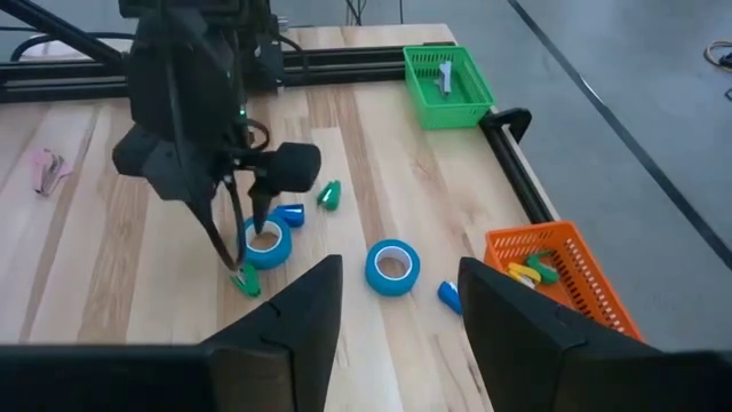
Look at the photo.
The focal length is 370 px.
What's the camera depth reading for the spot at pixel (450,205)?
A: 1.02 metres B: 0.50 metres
B
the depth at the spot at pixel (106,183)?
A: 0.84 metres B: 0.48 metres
B
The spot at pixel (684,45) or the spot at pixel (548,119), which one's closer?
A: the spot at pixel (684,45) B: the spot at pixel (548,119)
B
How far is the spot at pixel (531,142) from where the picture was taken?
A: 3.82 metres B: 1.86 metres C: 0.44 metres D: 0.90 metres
B
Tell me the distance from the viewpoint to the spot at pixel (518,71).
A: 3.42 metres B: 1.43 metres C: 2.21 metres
C
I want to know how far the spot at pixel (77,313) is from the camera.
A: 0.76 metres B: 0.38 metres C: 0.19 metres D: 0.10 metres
B
